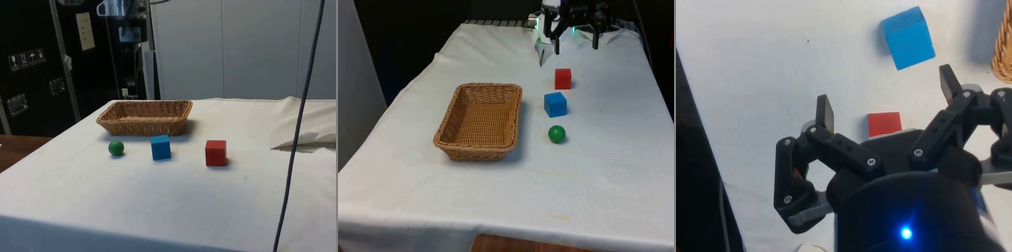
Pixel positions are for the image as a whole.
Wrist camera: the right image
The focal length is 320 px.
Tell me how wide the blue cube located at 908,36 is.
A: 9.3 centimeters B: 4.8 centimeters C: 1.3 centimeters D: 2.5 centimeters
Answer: B
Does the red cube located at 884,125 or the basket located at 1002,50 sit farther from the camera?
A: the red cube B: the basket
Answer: A
